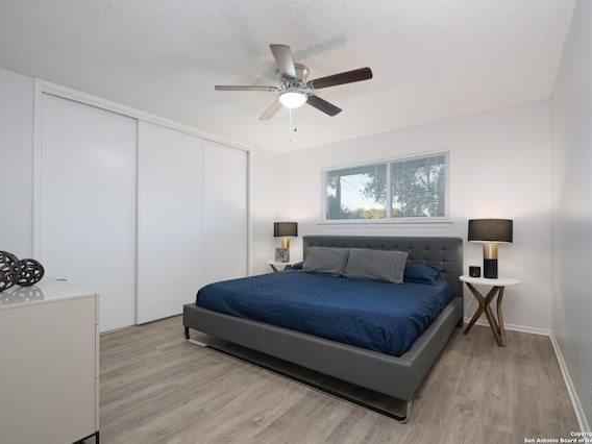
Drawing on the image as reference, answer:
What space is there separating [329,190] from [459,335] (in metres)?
2.63

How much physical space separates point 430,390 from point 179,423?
168 centimetres

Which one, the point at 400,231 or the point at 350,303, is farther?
the point at 400,231

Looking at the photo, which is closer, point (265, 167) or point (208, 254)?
point (208, 254)

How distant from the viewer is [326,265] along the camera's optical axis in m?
4.00

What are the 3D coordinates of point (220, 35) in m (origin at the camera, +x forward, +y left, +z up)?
(2.26, 0.54, 1.33)

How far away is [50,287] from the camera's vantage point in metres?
1.78

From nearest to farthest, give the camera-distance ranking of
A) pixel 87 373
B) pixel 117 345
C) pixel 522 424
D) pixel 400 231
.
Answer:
pixel 87 373 < pixel 522 424 < pixel 117 345 < pixel 400 231

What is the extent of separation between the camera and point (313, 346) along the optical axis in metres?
2.27

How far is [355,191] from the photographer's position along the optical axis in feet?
15.7

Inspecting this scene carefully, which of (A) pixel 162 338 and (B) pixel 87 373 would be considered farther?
(A) pixel 162 338

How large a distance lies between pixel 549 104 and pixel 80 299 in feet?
14.6

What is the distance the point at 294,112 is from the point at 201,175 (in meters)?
1.59

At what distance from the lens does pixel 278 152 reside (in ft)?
18.4

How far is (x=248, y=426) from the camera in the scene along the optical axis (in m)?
1.85

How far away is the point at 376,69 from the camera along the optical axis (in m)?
2.75

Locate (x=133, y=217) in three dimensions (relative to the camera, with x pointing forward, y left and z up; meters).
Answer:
(3.64, 1.90, 0.05)

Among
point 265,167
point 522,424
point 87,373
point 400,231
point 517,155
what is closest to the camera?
point 87,373

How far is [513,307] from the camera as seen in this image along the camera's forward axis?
11.9 feet

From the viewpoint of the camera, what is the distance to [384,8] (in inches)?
80.2

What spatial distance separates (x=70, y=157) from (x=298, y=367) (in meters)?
2.96

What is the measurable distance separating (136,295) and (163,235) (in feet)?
2.53

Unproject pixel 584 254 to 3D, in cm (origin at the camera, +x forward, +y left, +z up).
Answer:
(193, -167, -19)
